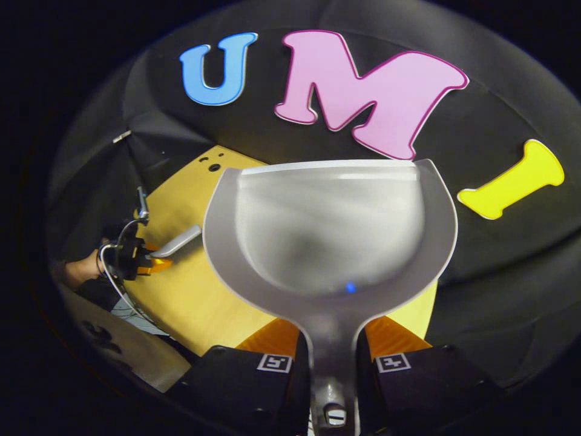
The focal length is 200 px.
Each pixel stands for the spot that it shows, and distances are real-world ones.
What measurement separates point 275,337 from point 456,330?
0.79 m

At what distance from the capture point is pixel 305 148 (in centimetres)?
54.1

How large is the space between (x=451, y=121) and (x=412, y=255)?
12.88 inches

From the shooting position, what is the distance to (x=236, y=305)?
1.441ft

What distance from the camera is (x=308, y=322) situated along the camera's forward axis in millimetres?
103

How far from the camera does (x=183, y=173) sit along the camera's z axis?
78.7 cm

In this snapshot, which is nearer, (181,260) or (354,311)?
(354,311)

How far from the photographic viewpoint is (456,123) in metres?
0.22

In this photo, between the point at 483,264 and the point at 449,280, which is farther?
the point at 449,280

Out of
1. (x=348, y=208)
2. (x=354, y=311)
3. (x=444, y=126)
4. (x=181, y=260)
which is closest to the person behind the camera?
(x=354, y=311)

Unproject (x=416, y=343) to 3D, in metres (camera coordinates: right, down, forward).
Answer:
(0.060, 0.075, 0.064)

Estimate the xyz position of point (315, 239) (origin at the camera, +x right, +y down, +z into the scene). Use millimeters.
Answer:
(21, 20, 160)

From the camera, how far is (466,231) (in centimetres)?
39.1

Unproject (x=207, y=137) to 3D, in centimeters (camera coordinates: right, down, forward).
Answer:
(-39.4, -40.7, 75.2)

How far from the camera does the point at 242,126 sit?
60.3cm

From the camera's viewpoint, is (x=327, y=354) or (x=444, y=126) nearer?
(x=327, y=354)

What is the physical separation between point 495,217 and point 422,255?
1.511 feet

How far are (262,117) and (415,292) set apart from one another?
24.06 inches

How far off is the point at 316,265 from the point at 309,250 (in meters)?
0.02

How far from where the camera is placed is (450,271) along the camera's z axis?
0.54 m

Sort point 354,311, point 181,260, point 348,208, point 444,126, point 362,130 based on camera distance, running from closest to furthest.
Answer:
point 354,311, point 348,208, point 444,126, point 362,130, point 181,260

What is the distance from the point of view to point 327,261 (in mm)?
150

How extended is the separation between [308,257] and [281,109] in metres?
0.48
